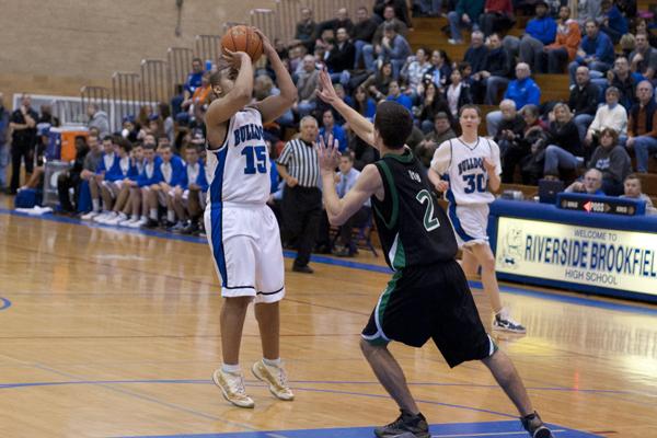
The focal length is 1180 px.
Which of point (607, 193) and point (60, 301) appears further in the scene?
point (607, 193)

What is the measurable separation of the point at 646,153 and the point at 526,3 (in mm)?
8217

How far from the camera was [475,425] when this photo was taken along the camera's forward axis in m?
6.64

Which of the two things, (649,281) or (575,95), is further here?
(575,95)

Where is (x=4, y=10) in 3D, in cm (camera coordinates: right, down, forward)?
(-745, -480, 2712)

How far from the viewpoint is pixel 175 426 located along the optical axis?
20.1 feet

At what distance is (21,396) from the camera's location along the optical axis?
665 centimetres

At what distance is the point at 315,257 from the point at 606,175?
4.41 m

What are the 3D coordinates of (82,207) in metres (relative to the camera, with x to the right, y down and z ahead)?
(-4.68, -0.22, 22.42)

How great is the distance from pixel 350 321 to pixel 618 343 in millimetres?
2430

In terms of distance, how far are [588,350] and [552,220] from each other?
480 centimetres

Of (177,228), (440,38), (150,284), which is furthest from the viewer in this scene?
(440,38)

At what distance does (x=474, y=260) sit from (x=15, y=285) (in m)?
4.67

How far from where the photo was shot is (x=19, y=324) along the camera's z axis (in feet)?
31.2

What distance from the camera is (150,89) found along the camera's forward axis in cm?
2831

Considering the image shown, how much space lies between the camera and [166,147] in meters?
20.4

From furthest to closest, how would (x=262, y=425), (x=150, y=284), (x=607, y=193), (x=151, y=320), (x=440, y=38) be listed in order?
(x=440, y=38) > (x=607, y=193) > (x=150, y=284) > (x=151, y=320) > (x=262, y=425)

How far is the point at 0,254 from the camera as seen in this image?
14914mm

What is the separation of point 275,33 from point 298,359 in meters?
20.4

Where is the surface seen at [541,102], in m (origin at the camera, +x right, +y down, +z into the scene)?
(3.60, -1.97, 19.91)

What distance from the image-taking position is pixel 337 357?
8.83 metres

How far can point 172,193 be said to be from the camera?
20.1m

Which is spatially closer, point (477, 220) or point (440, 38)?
point (477, 220)
